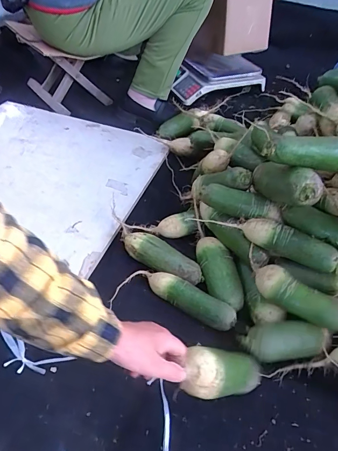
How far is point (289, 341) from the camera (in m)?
0.544
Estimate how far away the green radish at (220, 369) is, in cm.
48.2
